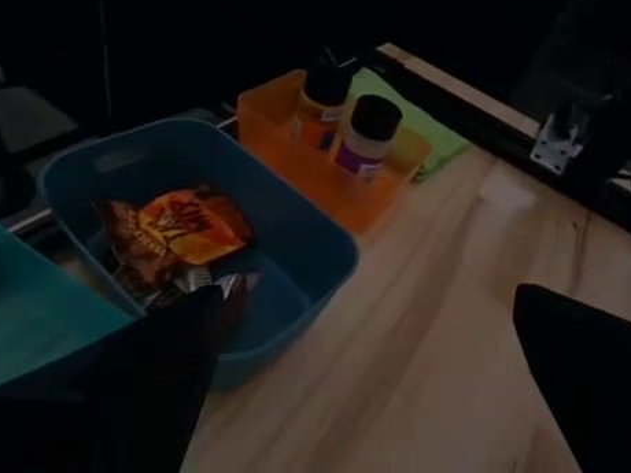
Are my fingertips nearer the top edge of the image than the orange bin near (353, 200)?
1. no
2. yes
1
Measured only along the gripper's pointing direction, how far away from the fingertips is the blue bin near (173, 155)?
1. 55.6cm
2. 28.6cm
2
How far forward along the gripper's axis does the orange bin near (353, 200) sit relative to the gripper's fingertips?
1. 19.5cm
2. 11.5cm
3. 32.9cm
3
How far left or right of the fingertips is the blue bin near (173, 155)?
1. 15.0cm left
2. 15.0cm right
1
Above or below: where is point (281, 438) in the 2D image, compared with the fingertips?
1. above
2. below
2
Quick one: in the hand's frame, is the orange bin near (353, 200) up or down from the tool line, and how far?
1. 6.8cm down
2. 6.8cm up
1
